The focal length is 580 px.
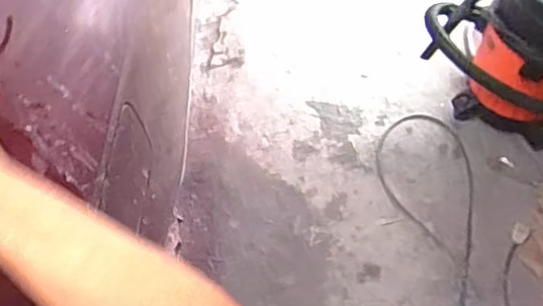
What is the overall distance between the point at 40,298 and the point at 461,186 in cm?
141.0

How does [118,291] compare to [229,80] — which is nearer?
[118,291]

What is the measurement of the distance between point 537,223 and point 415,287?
1.053 ft

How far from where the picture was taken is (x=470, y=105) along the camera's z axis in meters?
1.688

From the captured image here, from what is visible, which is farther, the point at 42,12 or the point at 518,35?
the point at 518,35

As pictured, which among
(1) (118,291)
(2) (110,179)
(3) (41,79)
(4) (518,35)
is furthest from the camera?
(4) (518,35)

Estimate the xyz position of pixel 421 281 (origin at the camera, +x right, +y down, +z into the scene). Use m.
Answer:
(0.357, 0.307, 1.477)

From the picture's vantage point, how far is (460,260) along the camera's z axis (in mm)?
1517

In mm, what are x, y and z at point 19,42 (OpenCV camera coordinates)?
(-260, -114, 574)

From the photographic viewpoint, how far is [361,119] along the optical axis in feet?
5.911

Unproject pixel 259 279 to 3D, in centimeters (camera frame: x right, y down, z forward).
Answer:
(-3.4, 32.1, 151.7)

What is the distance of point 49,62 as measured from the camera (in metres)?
0.615

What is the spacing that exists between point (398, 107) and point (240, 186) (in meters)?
0.544

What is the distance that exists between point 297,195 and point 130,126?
932 millimetres

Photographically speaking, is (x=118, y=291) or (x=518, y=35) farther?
(x=518, y=35)

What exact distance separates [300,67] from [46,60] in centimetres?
132.5

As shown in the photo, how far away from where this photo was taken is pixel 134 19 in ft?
2.636

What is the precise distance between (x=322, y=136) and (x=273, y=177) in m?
0.205

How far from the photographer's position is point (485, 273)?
146.5 centimetres

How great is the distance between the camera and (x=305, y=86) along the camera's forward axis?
1.860 metres

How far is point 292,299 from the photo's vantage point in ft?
4.830

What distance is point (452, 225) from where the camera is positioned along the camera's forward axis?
5.181 feet

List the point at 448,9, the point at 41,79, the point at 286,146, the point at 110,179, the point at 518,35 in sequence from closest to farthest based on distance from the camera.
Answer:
the point at 41,79, the point at 110,179, the point at 518,35, the point at 448,9, the point at 286,146
